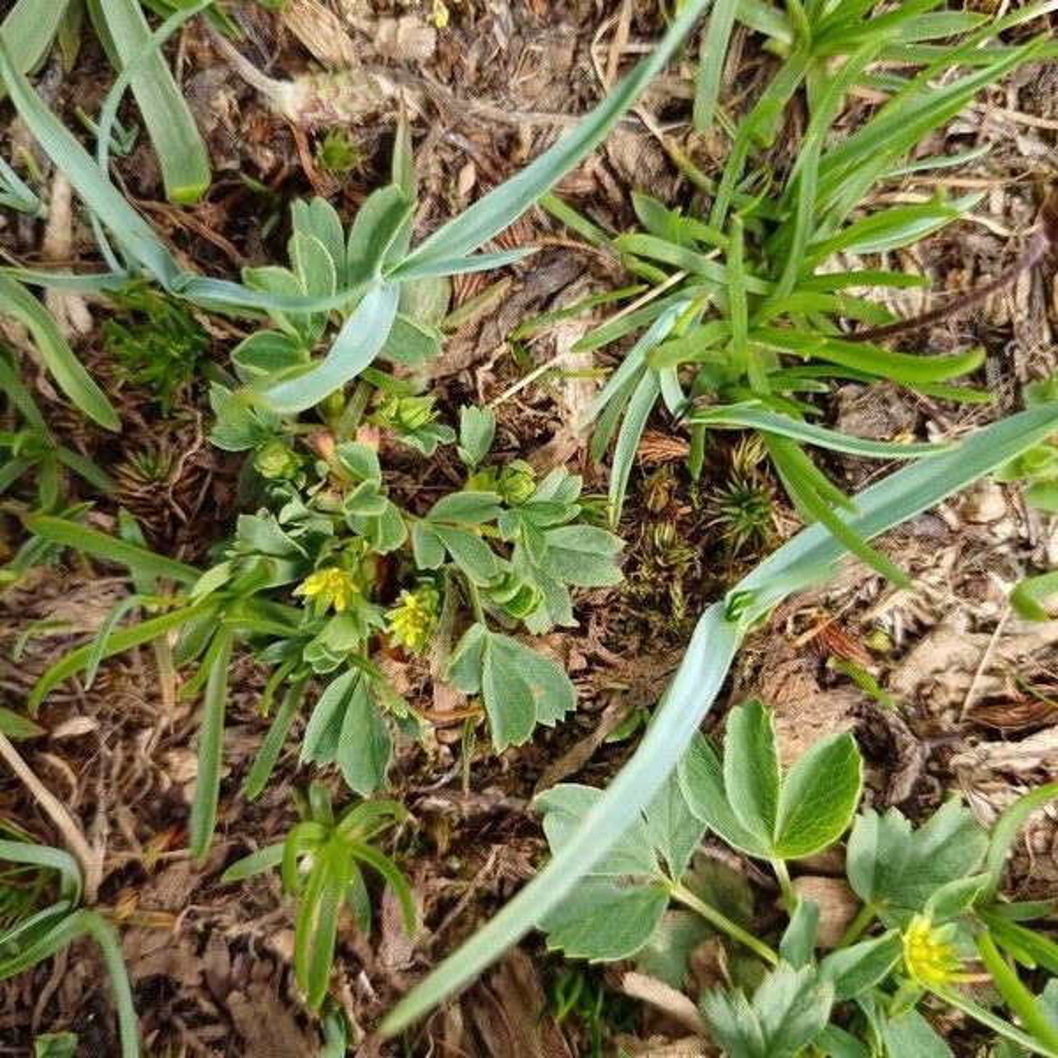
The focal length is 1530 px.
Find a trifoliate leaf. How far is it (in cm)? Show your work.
Pixel: (752, 769)
Edge pixels: (746, 702), (769, 850)
Size in the image = sqrt((769 - 746)^2 + (850 - 702)^2) = 150 px
True size ≈ 1.5 cm
Distance from the camera = focal length * true size / size in the image = 1530 * 1.5 / 150 = 15.3 cm
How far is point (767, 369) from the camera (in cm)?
15.7
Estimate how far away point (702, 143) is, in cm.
15.8
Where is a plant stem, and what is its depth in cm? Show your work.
Pixel: (723, 923)
Edge pixels: (670, 886), (778, 961)
Size in the image = sqrt((778 - 670)^2 + (961 - 886)^2) = 131 px
True size ≈ 1.3 cm
Distance from the camera = focal length * true size / size in the image = 1530 * 1.3 / 131 = 15.2 cm
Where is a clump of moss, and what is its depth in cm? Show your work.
Pixel: (154, 342)
Edge pixels: (124, 288), (180, 392)
Size in the image = sqrt((180 - 124)^2 + (392 - 288)^2) = 118 px
True size ≈ 1.2 cm
Distance from the camera = focal length * true size / size in the image = 1530 * 1.2 / 118 = 15.6 cm
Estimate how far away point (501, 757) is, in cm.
16.4
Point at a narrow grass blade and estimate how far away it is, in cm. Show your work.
Pixel: (808, 432)
Edge pixels: (692, 415), (949, 450)
Size in the image = sqrt((949 - 692)^2 + (450 - 415)^2) = 259 px
True size ≈ 2.5 cm
Distance from the camera = focal length * true size / size in the image = 1530 * 2.5 / 259 = 14.8 cm
